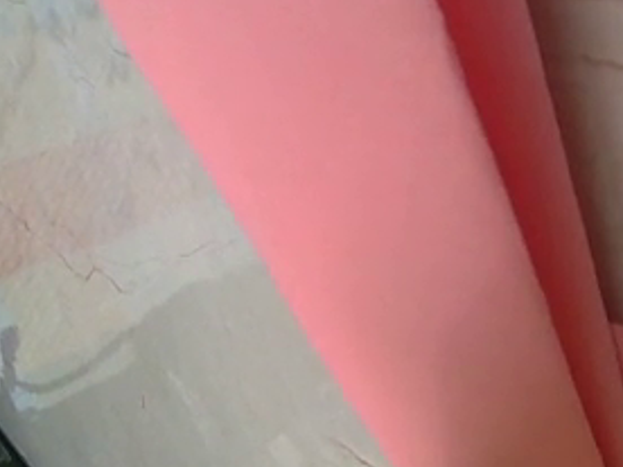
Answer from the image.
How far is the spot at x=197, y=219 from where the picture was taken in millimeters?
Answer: 122 mm.
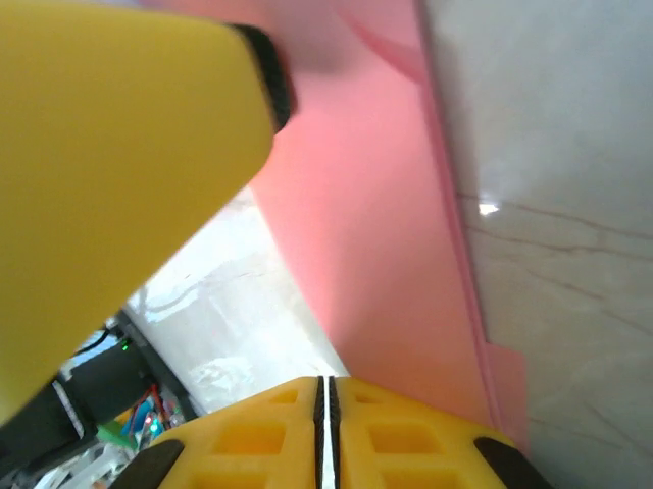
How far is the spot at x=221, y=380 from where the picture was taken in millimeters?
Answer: 205 mm.
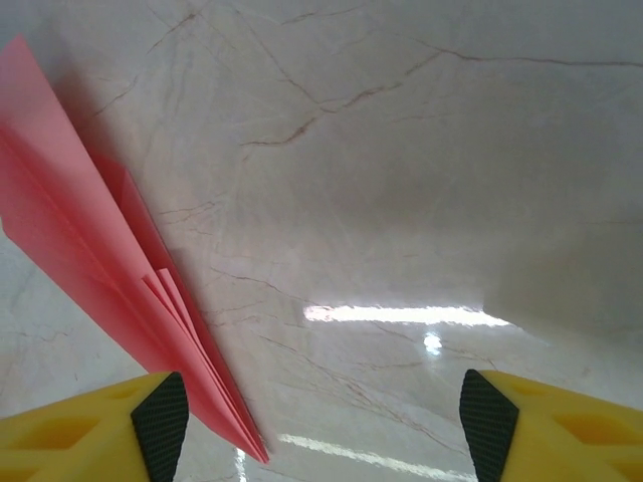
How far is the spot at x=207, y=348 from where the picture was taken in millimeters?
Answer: 166 mm.
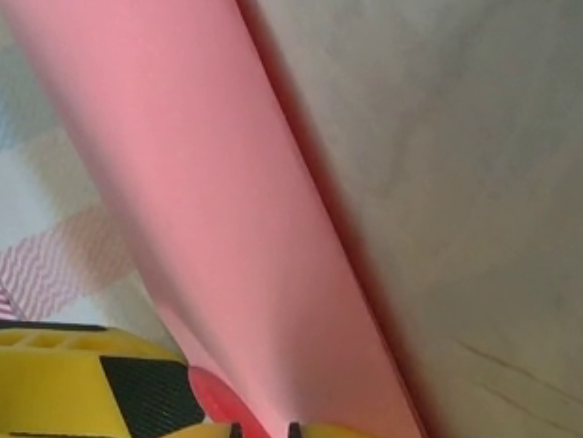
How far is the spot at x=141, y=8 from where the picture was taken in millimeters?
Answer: 92 mm.
